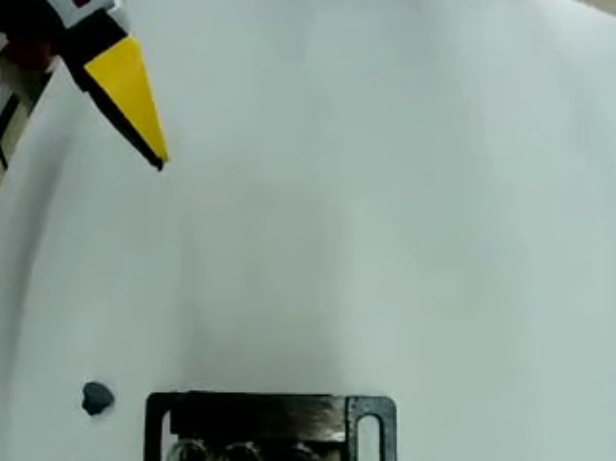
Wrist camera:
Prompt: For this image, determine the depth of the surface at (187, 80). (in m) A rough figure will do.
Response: 0.33

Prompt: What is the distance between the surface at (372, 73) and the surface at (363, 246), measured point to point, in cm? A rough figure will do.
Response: 16

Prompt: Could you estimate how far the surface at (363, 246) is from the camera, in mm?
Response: 247

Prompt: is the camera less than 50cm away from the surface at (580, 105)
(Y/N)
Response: Y.

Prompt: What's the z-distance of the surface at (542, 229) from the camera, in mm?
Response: 252

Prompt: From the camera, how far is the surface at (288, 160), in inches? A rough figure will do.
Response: 11

